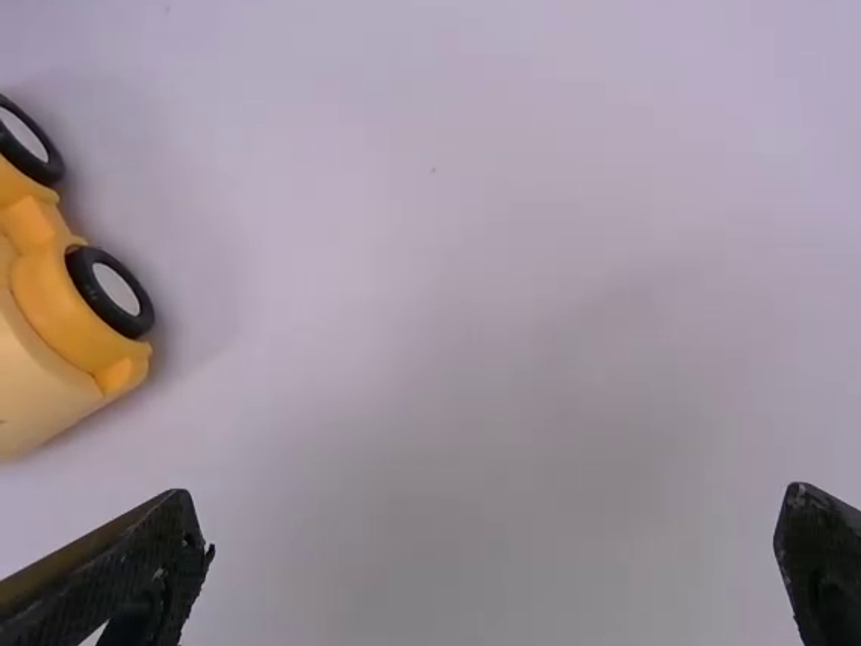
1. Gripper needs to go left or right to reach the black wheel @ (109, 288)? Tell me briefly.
To center on the black wheel @ (109, 288), the arm must translate left.
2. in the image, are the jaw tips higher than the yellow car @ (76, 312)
No.
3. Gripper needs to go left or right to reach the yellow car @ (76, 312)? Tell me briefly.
To center on the yellow car @ (76, 312), the arm must translate left.
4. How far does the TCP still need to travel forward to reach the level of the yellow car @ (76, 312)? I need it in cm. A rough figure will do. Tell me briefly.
The along-axis distance from the fingertips to the yellow car @ (76, 312) works out to 5cm.
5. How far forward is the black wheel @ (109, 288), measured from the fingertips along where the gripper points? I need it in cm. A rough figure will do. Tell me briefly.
Measured along the approach axis, the fingertips are short of the black wheel @ (109, 288) by 6cm.
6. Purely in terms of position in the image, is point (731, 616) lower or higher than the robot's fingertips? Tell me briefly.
In the image, point (731, 616) appears lower than the robot's fingertips.
